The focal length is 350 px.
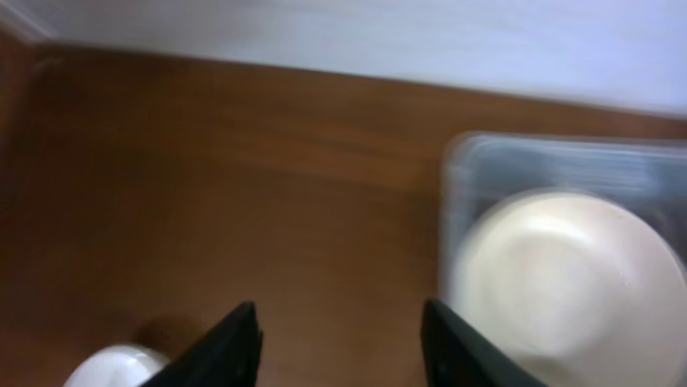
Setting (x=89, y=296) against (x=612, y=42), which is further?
(x=89, y=296)

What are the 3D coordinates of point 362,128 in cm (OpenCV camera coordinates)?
(2.3, -8.7, 46.1)

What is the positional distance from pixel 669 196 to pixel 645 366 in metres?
0.175

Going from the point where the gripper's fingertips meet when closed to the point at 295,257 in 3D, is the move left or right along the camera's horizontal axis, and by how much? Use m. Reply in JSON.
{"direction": "left", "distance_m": 0.060}

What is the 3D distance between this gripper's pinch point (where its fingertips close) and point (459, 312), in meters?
0.282

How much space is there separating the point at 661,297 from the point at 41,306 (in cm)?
70.8

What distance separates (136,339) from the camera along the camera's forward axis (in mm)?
429

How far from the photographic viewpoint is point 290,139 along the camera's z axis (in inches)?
18.47

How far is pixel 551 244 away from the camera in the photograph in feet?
1.208

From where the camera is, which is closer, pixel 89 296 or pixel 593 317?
pixel 593 317

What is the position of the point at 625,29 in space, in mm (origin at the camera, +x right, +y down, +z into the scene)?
(263, -154, 323)

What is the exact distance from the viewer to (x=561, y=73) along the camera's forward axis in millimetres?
398

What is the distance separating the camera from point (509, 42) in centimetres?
36.8

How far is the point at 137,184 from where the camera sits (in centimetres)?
48.0

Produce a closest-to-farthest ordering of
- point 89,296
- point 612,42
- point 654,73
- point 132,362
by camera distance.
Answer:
point 612,42
point 654,73
point 132,362
point 89,296

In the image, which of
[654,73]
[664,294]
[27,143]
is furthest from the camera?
[27,143]

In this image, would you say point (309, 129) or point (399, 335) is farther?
point (309, 129)

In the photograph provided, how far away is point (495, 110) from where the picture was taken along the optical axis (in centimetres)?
44.5

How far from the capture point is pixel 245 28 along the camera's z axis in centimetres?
43.0

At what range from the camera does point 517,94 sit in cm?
44.6

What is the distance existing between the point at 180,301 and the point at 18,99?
1.402 ft

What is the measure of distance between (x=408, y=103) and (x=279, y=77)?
185 millimetres

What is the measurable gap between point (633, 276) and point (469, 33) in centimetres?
29.5

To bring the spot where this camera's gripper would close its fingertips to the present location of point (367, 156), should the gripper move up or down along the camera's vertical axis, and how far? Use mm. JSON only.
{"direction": "up", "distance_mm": 83}

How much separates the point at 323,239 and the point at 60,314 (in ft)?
1.175

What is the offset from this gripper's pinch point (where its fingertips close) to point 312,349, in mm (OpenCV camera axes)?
(-36, 146, 307)

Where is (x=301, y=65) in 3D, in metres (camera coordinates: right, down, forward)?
(-0.061, -0.181, 0.487)
